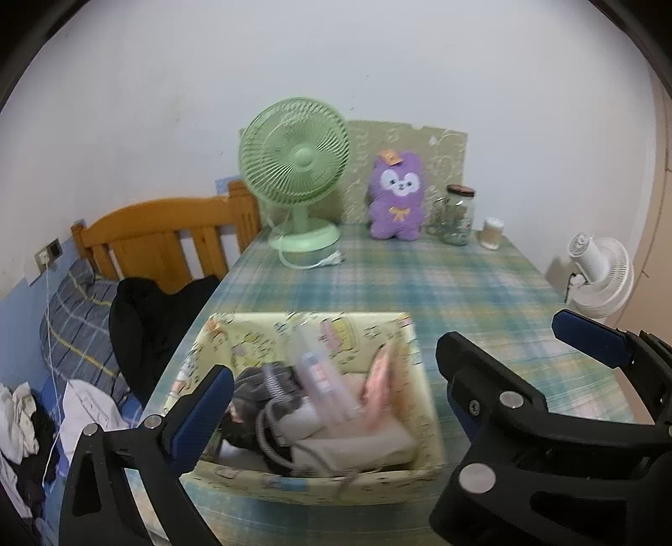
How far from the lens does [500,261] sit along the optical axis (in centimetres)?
51.7

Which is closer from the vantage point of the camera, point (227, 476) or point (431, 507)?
point (227, 476)

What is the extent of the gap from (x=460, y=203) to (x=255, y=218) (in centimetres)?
52.5

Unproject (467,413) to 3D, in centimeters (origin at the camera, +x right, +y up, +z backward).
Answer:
(3.9, -3.7, -6.6)

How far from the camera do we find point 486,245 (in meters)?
0.573

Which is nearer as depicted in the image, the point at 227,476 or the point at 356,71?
the point at 227,476

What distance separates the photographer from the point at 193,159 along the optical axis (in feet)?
1.889

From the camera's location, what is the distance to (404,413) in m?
0.183

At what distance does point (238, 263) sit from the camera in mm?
518

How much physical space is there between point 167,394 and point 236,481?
205 millimetres

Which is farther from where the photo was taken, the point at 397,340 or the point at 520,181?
the point at 520,181

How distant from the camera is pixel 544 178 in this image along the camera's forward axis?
1.768 ft

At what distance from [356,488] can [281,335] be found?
15.9cm

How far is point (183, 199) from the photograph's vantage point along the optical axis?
2.055 feet

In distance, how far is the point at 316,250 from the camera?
0.555 meters

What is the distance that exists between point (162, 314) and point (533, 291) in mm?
980

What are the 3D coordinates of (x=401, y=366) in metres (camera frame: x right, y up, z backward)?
(0.054, -0.063, -0.211)

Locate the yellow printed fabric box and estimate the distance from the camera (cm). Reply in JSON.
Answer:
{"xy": [219, 349], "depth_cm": 23.3}
